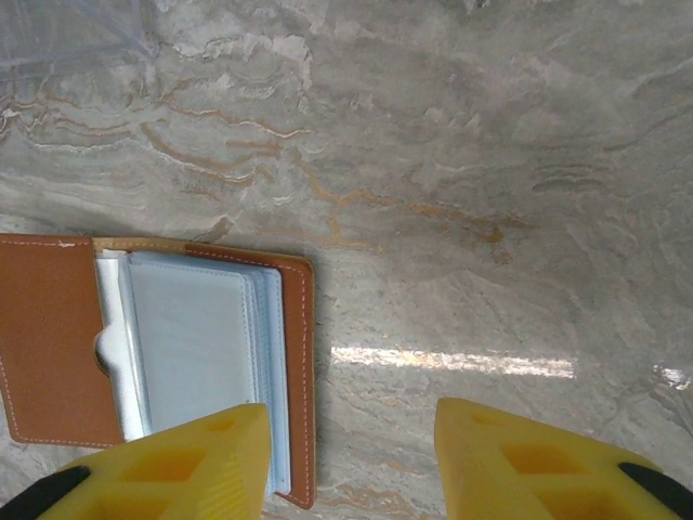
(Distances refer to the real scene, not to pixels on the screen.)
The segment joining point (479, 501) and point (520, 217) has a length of 8.0 cm.
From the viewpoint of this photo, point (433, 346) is 14.2 cm away.
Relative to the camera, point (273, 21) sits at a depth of 13.3 cm.
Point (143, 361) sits 17.7 cm from the camera.
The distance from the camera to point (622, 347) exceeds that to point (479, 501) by 5.4 cm.
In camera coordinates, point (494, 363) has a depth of 13.5 cm.
